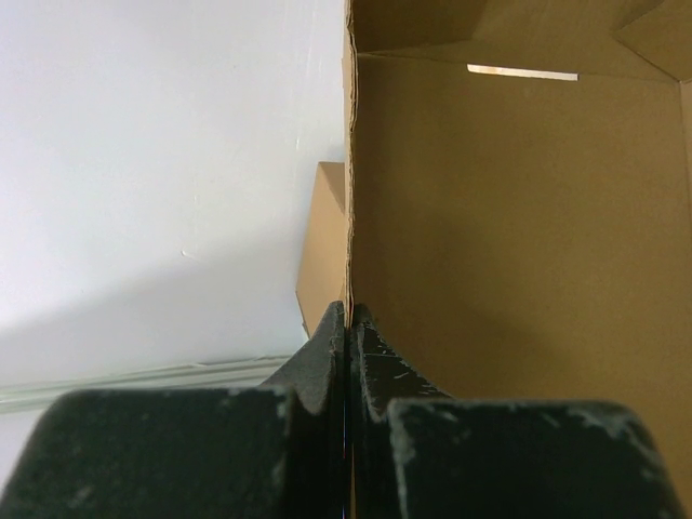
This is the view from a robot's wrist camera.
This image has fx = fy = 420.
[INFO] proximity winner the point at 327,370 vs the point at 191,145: the point at 327,370
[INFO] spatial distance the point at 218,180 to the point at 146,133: 11 cm
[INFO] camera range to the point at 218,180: 63 cm
